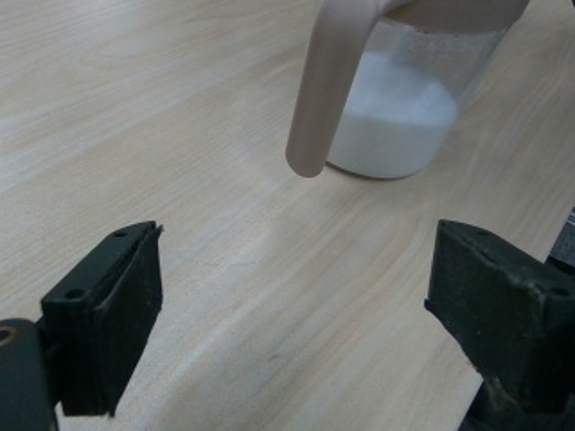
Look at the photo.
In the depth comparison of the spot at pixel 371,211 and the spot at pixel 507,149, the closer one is the spot at pixel 371,211.
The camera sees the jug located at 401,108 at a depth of 16.8 cm.
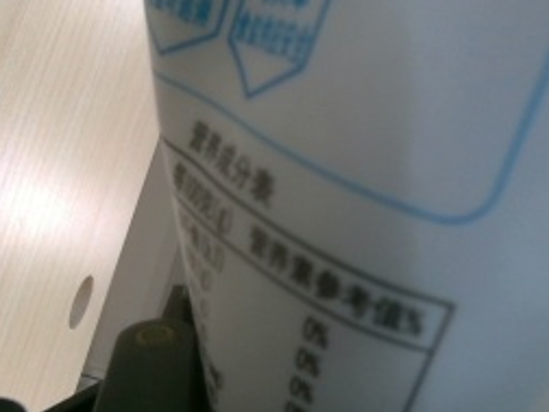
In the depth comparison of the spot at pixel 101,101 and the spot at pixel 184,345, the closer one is the spot at pixel 184,345.
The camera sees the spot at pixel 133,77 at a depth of 41.6 cm.
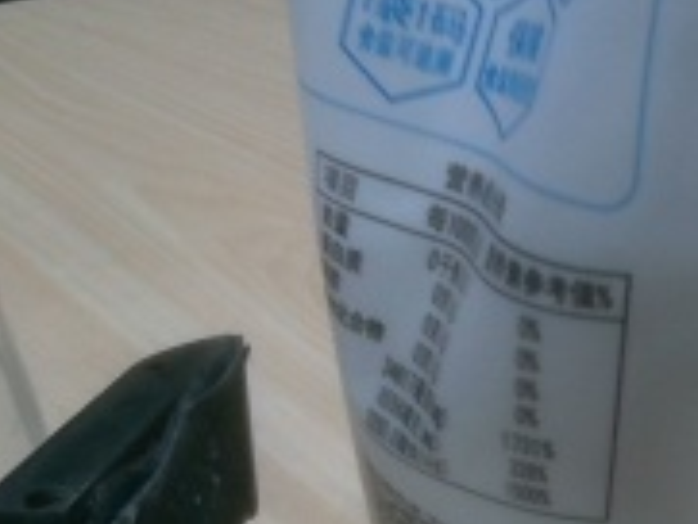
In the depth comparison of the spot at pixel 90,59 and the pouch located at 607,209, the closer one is the pouch located at 607,209.
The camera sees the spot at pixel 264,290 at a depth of 27.5 cm.
